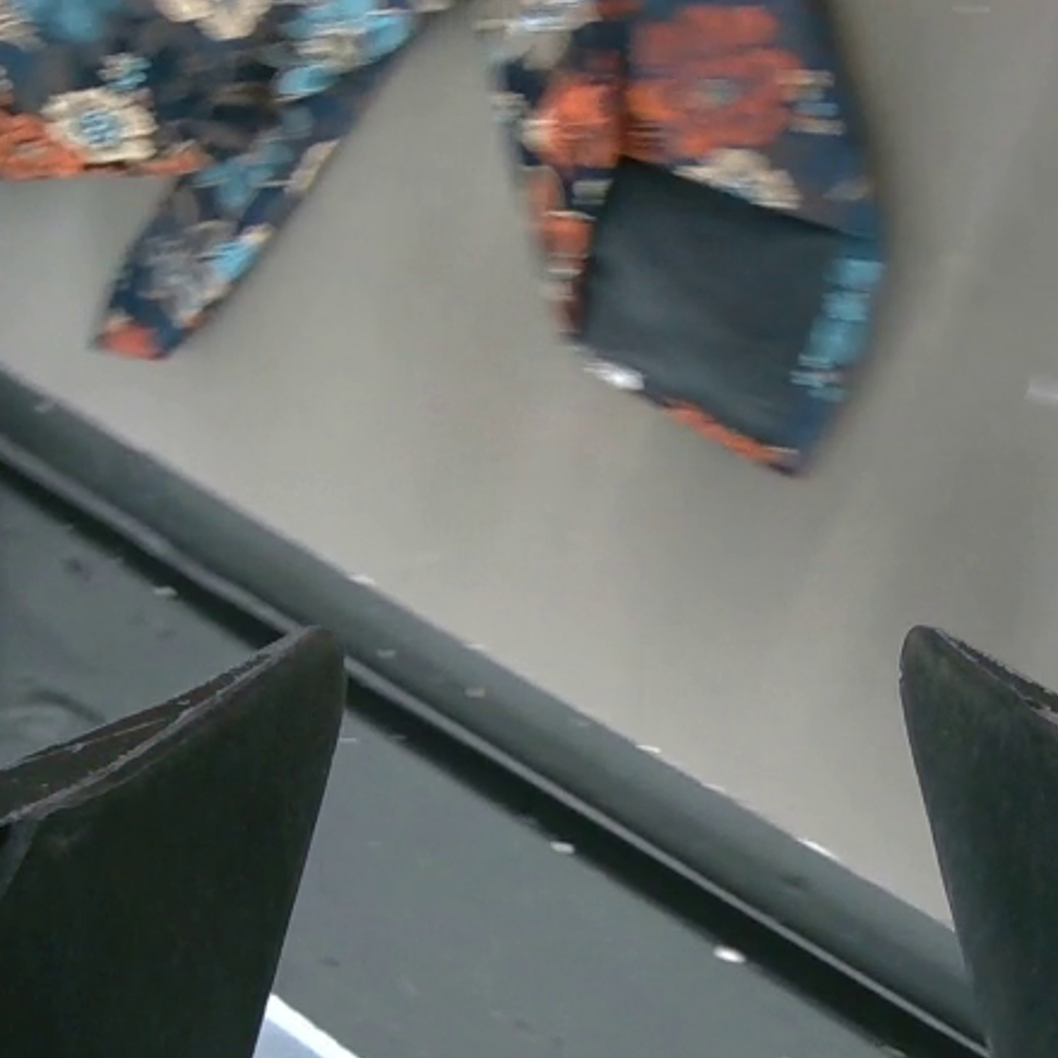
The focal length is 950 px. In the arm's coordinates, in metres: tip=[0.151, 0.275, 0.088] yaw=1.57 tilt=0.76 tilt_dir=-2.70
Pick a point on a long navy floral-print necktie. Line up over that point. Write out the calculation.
Long navy floral-print necktie: at (674, 104)
Going straight down, the gripper lands at: (752, 547)
Gap right in the image ≈ -0.014 m
Gap up in the image ≈ 0.095 m
Image right, in the arm's axes = (cos(yaw), sin(yaw)) = (cos(1.57), sin(1.57)) = (0.001, 1.000)
Image up, in the arm's axes = (-sin(yaw), cos(yaw)) = (-1.000, 0.001)
Move = gap right × image right + gap up × image up = -0.014 × (0.001, 1.000) + 0.095 × (-1.000, 0.001) = (-0.095, -0.014) m
Goal = tip + move = (0.151, 0.275) + (-0.095, -0.014) = (0.056, 0.261) m
Length of the move = √((-0.095)² + (-0.014)²) = 0.096 m
Lined up to begin with (within 0.02 m)? 0.096 ≥ 0.02, so no
